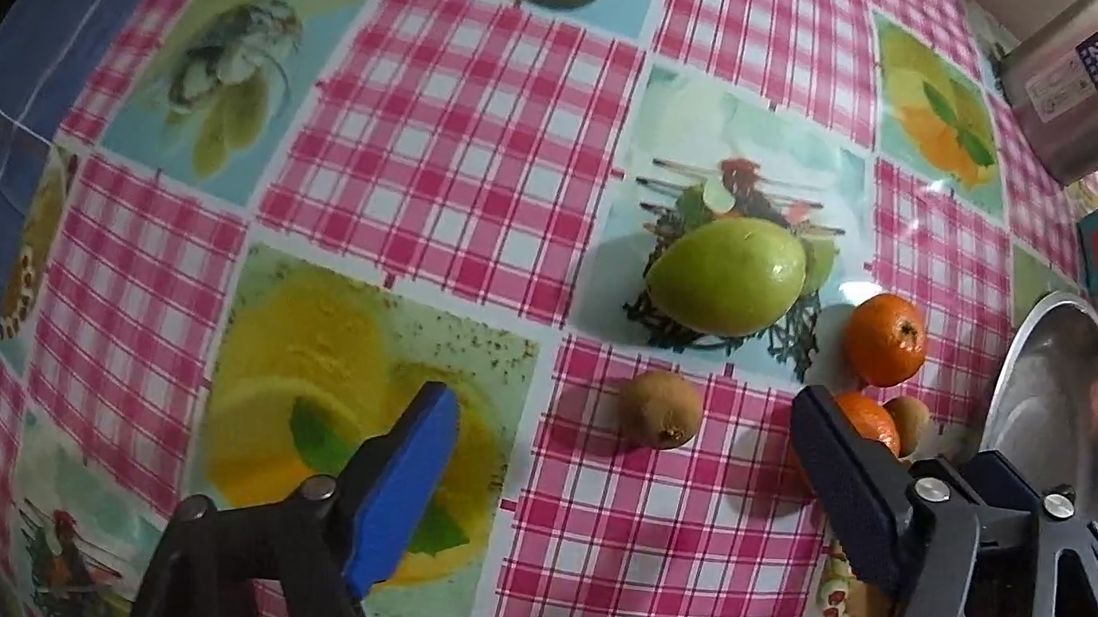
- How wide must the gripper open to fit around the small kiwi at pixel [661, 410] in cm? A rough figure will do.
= 3
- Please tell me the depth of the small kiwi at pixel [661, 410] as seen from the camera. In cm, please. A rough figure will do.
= 14
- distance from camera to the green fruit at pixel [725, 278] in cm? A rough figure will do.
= 15
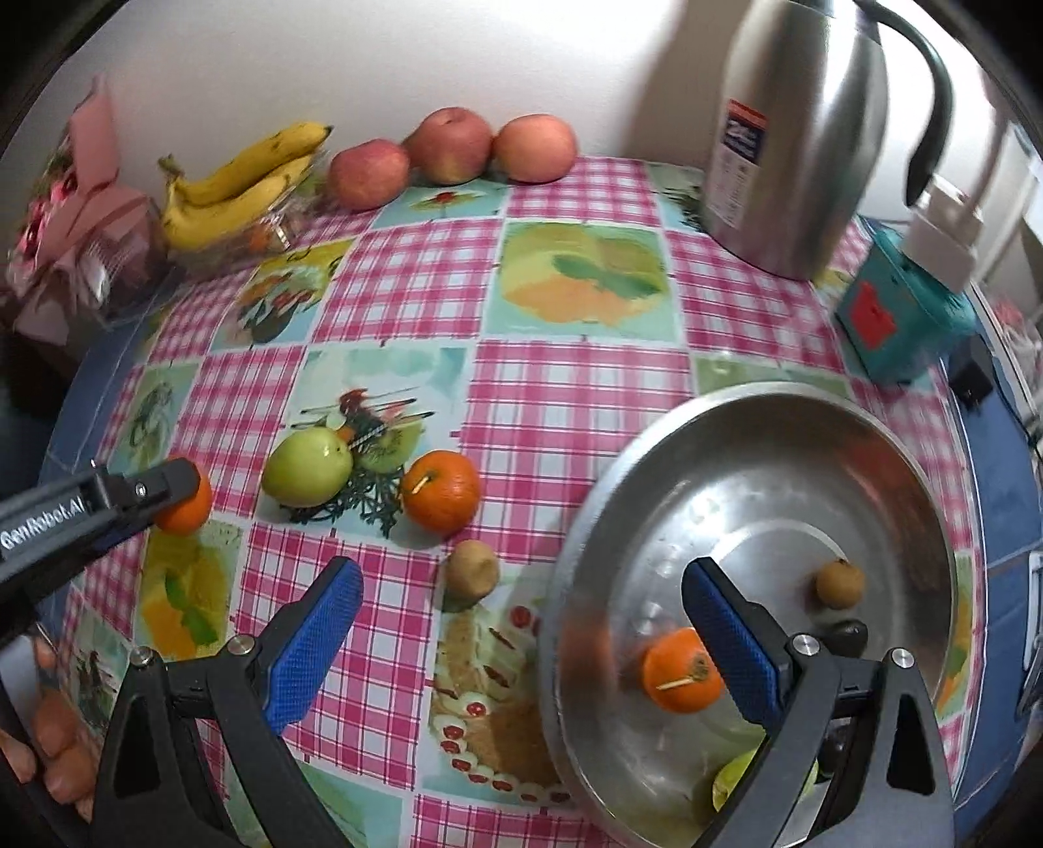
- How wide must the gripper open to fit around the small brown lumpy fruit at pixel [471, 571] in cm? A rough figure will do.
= 2
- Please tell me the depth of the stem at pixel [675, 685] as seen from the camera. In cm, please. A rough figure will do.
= 12
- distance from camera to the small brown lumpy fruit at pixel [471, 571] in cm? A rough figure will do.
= 16
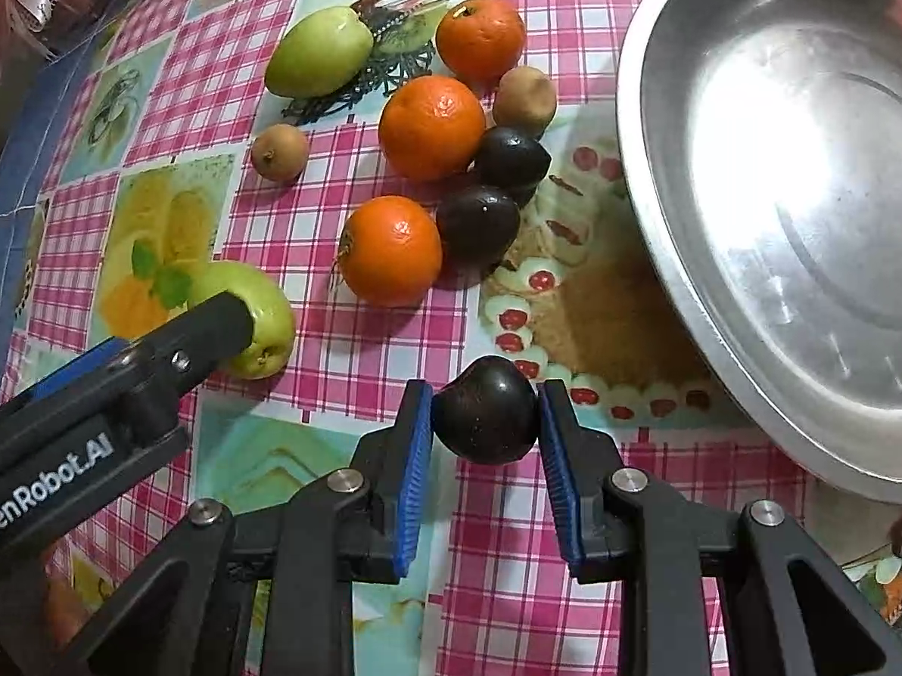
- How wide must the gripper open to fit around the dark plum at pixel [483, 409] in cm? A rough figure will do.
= 3
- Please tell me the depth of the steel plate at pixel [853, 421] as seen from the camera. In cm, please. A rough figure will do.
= 12
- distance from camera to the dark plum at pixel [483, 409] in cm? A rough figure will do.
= 11
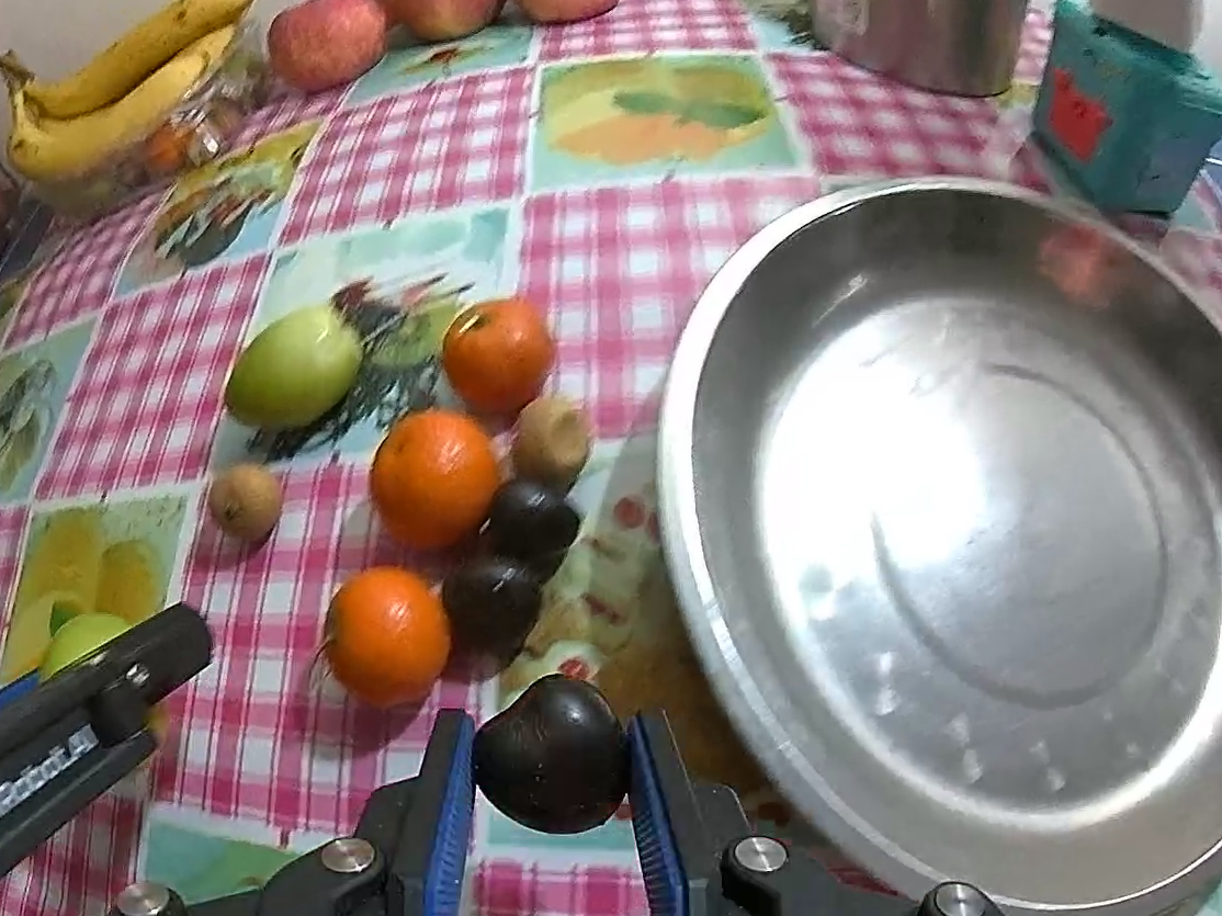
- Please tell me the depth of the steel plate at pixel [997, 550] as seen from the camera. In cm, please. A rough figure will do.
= 17
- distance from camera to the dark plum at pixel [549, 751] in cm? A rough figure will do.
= 11
